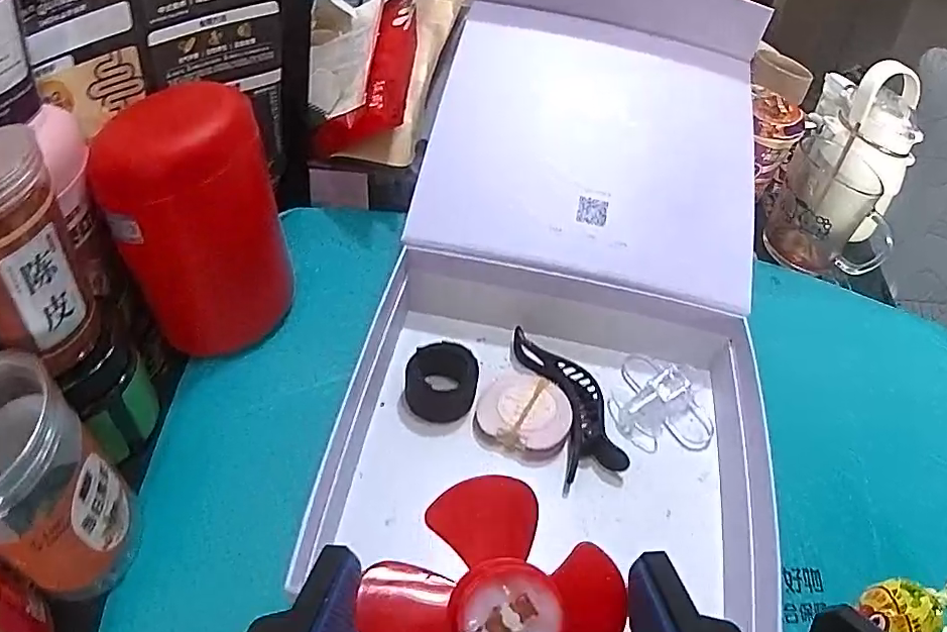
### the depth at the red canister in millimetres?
285 millimeters.

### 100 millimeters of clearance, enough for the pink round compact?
Yes.

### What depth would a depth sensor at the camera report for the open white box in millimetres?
282 millimeters.

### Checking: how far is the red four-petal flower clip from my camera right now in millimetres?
95 millimeters.

